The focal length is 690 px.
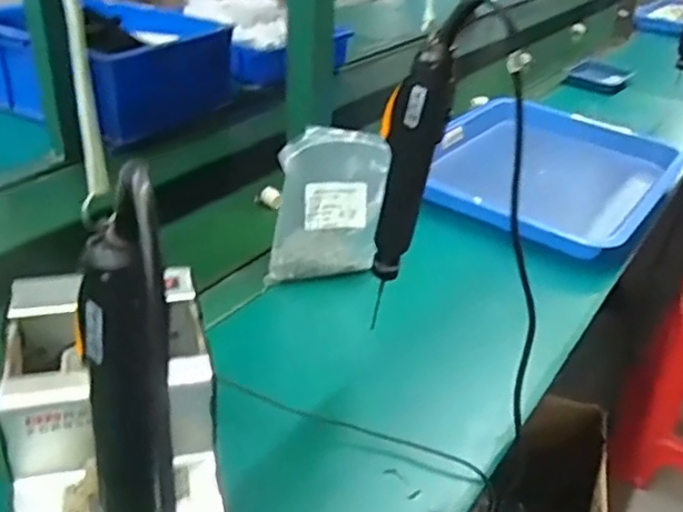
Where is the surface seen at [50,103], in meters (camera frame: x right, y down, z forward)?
(-0.426, -0.223, 1.018)

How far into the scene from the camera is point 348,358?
0.784 metres

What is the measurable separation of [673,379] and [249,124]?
964 mm

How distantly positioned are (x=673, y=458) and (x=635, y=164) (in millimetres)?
646

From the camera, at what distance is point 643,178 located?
1099 mm

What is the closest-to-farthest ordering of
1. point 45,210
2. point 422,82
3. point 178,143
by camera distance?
1. point 422,82
2. point 45,210
3. point 178,143

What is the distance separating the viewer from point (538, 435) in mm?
1128

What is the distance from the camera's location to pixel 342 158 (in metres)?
0.755

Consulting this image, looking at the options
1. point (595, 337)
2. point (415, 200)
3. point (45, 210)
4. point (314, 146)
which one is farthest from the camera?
point (595, 337)

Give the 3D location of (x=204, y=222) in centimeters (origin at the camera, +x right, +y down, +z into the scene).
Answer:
(-18.3, -4.4, 92.5)

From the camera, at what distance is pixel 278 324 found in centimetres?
76.4

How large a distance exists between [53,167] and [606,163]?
0.874 m

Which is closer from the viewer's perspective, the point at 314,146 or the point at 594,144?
the point at 314,146

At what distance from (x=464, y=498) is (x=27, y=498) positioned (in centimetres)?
32.3

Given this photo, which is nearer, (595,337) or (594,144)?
(594,144)

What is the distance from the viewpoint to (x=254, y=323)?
75.0cm

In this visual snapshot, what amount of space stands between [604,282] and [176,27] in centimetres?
87.9

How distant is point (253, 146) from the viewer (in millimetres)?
1298

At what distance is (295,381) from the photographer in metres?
0.753

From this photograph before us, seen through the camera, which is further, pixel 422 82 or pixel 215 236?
pixel 215 236

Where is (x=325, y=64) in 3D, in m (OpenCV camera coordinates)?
(-0.017, -0.205, 0.745)

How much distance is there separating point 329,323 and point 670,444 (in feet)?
3.172

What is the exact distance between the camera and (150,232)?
22.8 centimetres
